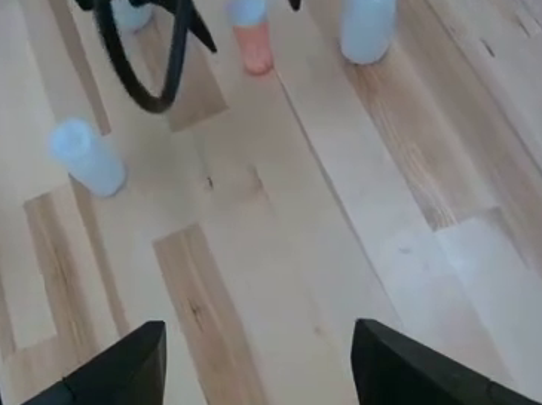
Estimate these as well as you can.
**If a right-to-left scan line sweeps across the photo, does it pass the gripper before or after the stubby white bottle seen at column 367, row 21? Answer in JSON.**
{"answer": "after"}

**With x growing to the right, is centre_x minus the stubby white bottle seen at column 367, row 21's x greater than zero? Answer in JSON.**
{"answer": "no"}

